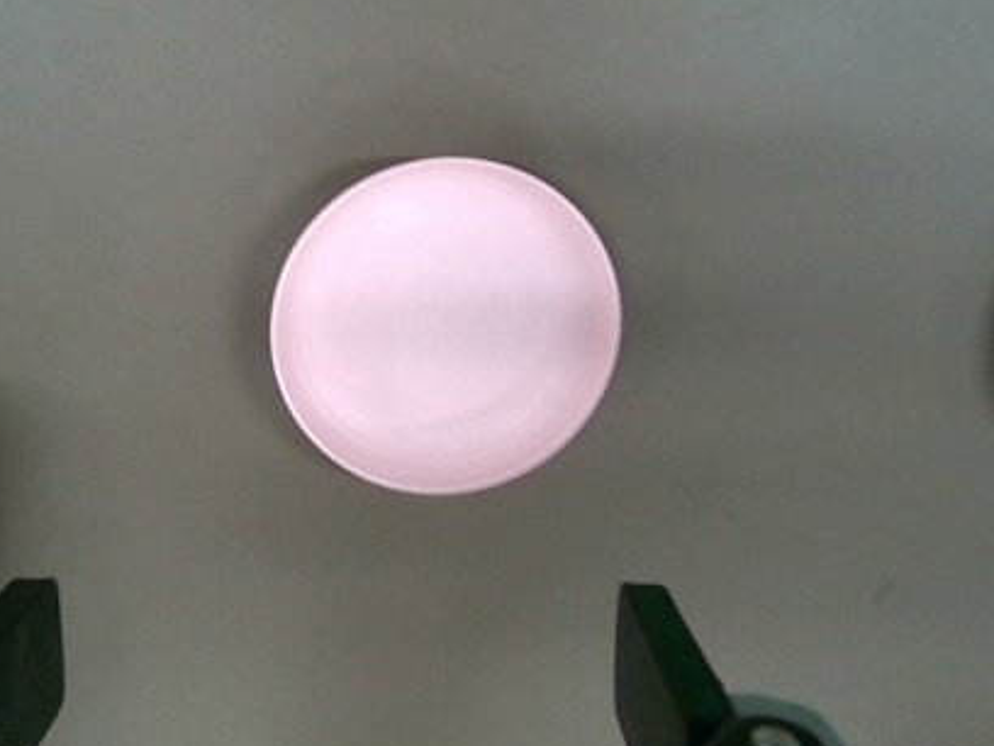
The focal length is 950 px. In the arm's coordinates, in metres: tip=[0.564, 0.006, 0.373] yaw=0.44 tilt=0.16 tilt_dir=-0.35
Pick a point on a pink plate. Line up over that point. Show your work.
Pink plate: pixel (447, 310)
Where the gripper would land: (304, 266)
Gap right in the picture ≈ 0.082 m
Gap up in the picture ≈ -0.033 m
Picture right, in the arm's axes = (cos(yaw), sin(yaw)) = (cos(0.44), sin(0.44)) = (0.905, 0.426)
Picture up, in the arm's axes = (-sin(yaw), cos(yaw)) = (-0.426, 0.905)
Move = gap right × picture right + gap up × picture up = 0.082 × (0.905, 0.426) + (-0.033) × (-0.426, 0.905) = (0.088, 0.005) m
New position = tip + move = (0.564, 0.006) + (0.088, 0.005) = (0.652, 0.011) m
Distance to move = √(0.088² + 0.005²) = 0.088 m
Lined up before the move (within 0.02 m)? 0.088 ≥ 0.02, so no
